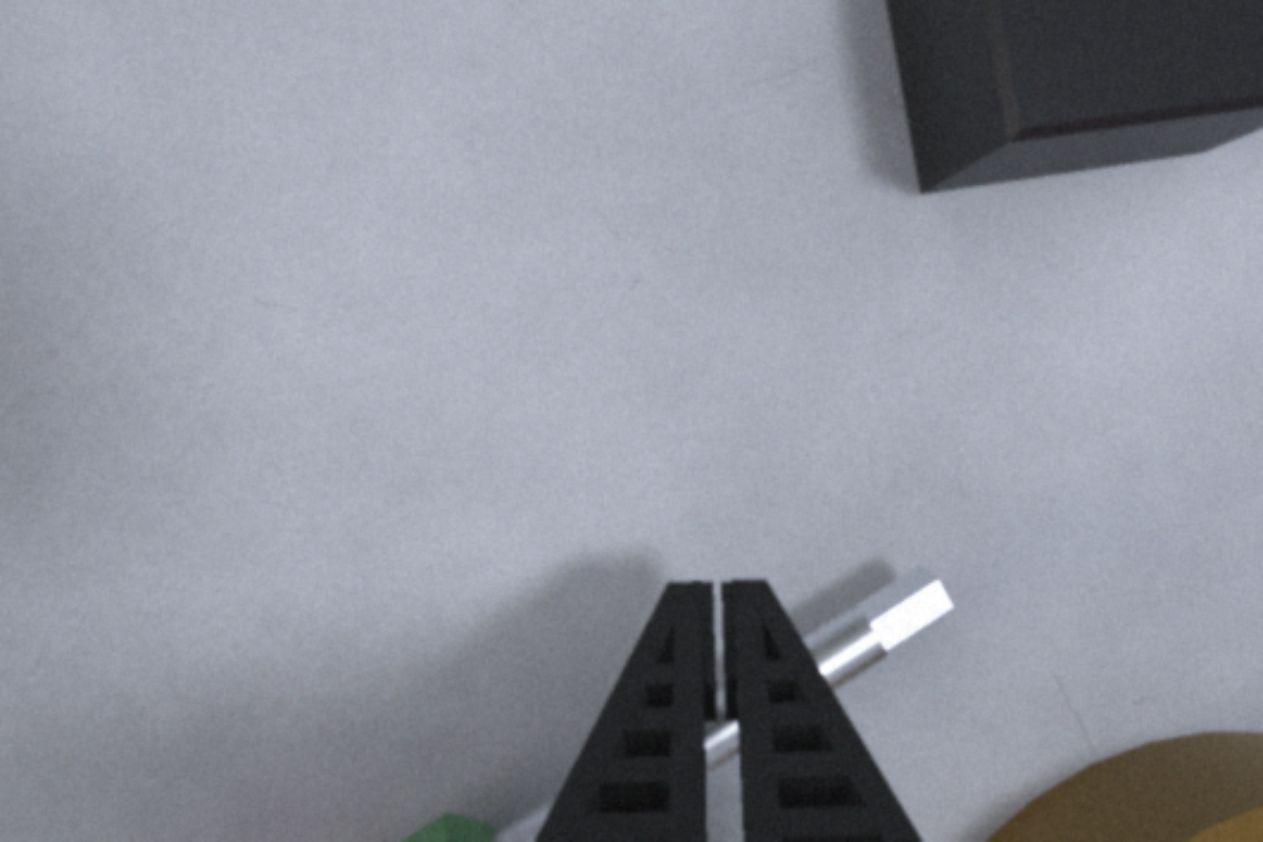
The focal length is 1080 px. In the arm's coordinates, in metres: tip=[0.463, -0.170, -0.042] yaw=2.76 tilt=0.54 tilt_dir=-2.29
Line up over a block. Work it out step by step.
Block: pixel (1097, 72)
Spot straight below the gripper: (680, 573)
Error right in the picture ~ 0.042 m
Error up in the picture ~ 0.054 m
Picture right, in the arm's axes = (cos(yaw), sin(yaw)) = (cos(2.76), sin(2.76)) = (-0.928, 0.372)
Picture up, in the arm's axes = (-sin(yaw), cos(yaw)) = (-0.372, -0.928)
Move = error right * picture right + error up * picture up = 0.042 * (-0.928, 0.372) + 0.054 * (-0.372, -0.928) = (-0.059, -0.034) m
Target = tip + move = (0.463, -0.170) + (-0.059, -0.034) = (0.404, -0.204) m
Length of the move = sqrt((-0.059)**2 + (-0.034)**2) = 0.068 m
Lined up already (within 0.02 m)? 0.068 >= 0.02, so no
